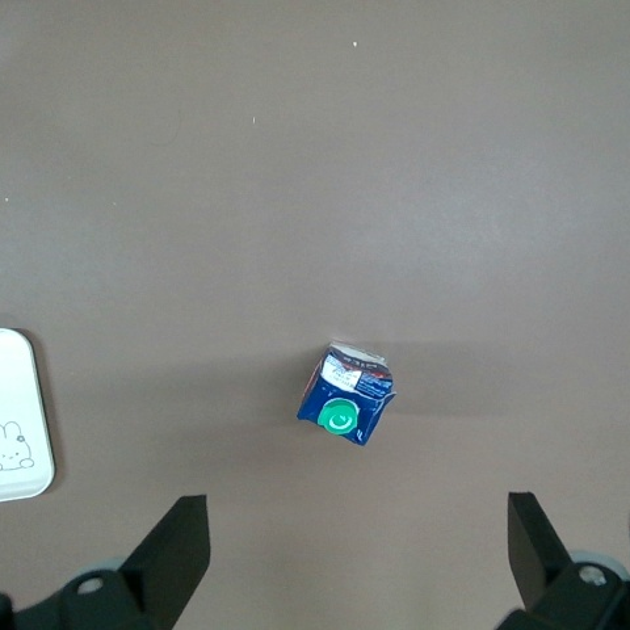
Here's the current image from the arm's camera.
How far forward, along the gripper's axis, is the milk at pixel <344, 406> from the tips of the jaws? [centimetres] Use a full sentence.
Looking down the gripper's axis, the fingertips are behind the milk at pixel <344, 406> by 28.1cm.
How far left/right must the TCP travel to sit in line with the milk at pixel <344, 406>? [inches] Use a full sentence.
Lining my fingers up with the milk at pixel <344, 406> takes a sideways move of 1.1in to the left.
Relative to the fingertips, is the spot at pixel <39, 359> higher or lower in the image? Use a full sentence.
In the image, the spot at pixel <39, 359> appears higher than the fingertips.
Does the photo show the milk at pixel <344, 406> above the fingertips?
Yes.
